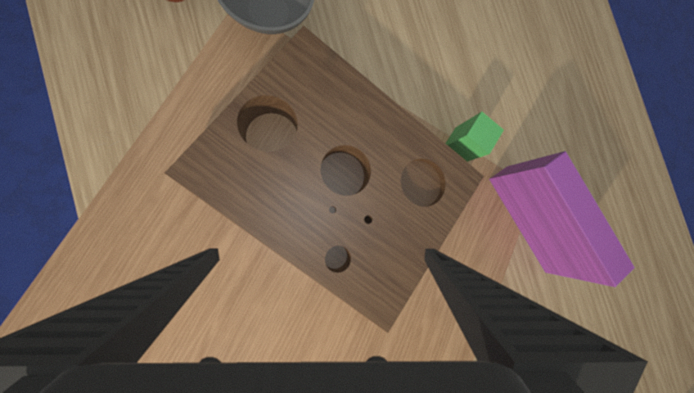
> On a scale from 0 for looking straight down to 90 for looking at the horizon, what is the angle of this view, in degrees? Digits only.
12
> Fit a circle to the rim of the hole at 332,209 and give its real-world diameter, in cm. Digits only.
0.6
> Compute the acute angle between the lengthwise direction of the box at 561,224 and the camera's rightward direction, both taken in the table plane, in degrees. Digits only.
58
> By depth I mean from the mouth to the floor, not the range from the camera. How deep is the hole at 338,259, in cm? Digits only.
1.9
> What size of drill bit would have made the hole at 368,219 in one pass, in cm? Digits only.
0.8
